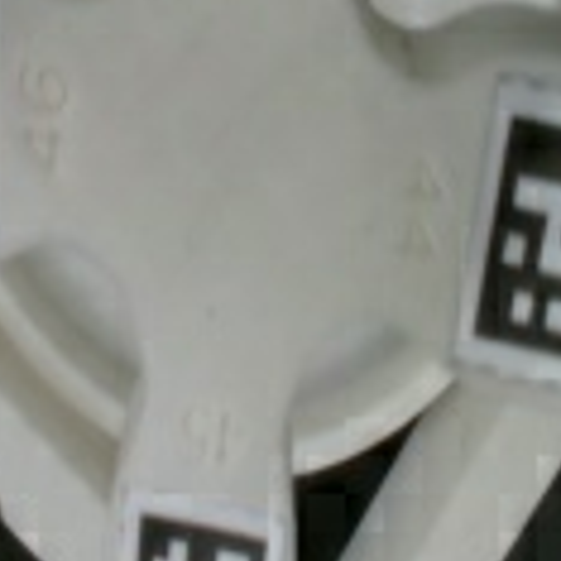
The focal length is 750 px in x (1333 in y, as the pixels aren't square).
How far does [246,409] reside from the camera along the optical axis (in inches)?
4.48

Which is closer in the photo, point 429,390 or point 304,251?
point 304,251

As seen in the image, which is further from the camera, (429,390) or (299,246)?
(429,390)

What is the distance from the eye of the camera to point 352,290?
108 mm

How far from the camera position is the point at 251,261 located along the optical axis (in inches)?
4.18

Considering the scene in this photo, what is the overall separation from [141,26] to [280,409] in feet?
0.13

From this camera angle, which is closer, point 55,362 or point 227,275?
point 227,275

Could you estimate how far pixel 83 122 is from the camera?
0.10m

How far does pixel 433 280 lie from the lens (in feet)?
0.35

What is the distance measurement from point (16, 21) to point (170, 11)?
0.065 feet

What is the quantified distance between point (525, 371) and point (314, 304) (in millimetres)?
32

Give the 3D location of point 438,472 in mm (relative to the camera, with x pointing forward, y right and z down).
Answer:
(237, 49, 33)

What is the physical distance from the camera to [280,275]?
10.7 centimetres

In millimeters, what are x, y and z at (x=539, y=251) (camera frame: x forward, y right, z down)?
(107, 36, -2)

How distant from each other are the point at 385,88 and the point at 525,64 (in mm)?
18

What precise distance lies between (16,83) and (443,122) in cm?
5.7

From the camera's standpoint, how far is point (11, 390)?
0.720 ft

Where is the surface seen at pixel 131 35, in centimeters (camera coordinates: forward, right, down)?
(9.7, -1.9, -1.8)

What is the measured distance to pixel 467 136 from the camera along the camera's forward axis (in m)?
0.10

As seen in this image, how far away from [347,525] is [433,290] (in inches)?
6.42

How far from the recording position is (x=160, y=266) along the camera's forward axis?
0.11 metres
